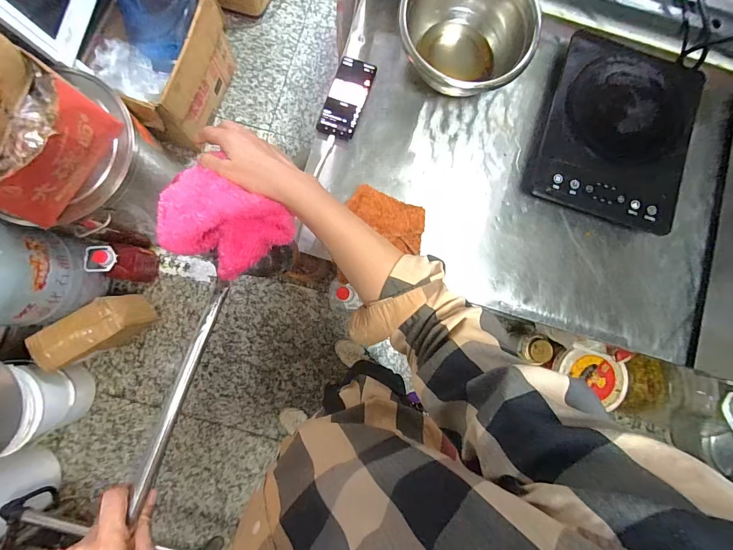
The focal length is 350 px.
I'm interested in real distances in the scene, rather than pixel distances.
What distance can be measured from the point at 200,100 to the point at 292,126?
363 millimetres

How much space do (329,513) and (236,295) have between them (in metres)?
1.203

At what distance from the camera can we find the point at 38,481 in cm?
117.3

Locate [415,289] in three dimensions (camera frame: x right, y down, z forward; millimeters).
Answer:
(49, 15, 348)

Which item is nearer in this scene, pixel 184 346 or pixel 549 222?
pixel 549 222

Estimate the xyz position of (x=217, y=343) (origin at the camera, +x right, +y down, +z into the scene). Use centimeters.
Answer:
(-58.1, 26.7, 135.1)

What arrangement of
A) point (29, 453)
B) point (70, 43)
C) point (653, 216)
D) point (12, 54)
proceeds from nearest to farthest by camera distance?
point (653, 216), point (12, 54), point (70, 43), point (29, 453)

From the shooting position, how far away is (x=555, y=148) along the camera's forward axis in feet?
2.138

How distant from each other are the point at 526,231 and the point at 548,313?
0.163 m

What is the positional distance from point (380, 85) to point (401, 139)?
0.383 ft

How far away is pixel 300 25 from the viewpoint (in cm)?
153.5

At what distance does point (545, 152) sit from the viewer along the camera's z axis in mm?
652

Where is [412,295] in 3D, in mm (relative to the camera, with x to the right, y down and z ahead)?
(46, 21, 347)

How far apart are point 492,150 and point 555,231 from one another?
0.202 m

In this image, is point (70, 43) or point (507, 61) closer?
point (507, 61)

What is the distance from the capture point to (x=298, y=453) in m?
0.403

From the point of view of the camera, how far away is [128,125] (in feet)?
3.242

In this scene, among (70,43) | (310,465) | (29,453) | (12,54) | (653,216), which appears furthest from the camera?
(29,453)

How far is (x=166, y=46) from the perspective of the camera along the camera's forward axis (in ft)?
3.928

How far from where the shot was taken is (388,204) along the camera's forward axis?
0.645 metres

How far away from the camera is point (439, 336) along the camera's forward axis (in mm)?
314

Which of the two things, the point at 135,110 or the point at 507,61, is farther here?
the point at 135,110

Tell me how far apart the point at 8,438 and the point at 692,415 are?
2.185 meters
